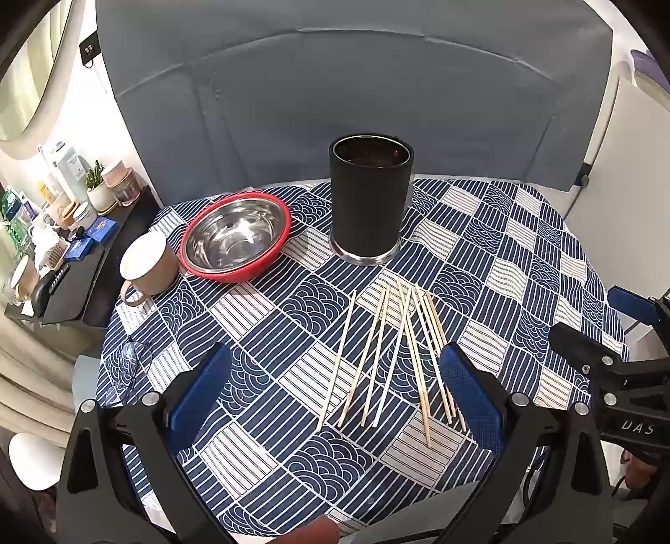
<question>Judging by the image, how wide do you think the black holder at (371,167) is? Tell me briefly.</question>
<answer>Probably around 98 mm.</answer>
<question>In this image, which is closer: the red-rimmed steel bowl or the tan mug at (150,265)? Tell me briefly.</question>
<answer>Closer: the tan mug</answer>
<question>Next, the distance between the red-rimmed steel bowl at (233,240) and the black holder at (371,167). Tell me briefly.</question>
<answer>About 259 mm apart.</answer>
